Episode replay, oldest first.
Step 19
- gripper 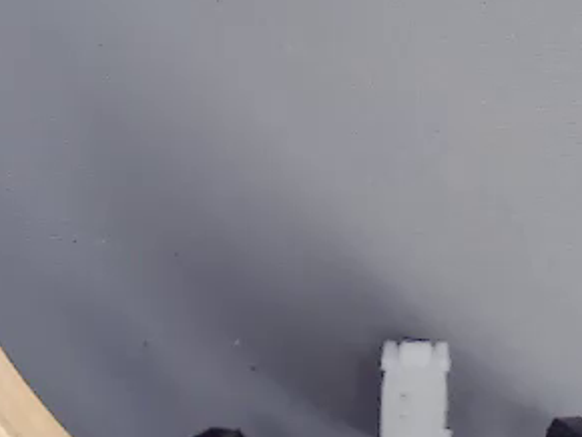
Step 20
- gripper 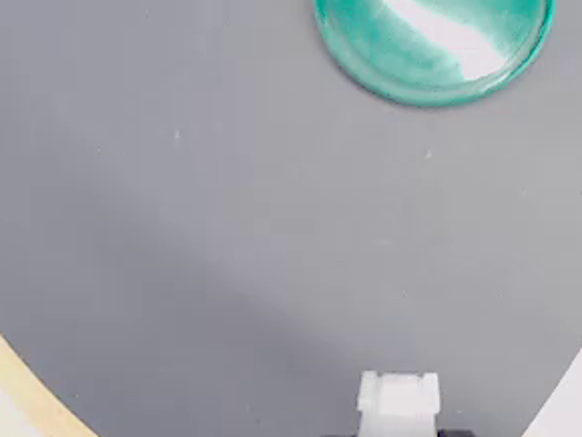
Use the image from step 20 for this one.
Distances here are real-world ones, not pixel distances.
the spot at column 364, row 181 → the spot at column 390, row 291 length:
38 mm
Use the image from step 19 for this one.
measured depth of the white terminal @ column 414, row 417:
82 mm
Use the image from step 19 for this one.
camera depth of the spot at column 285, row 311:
108 mm
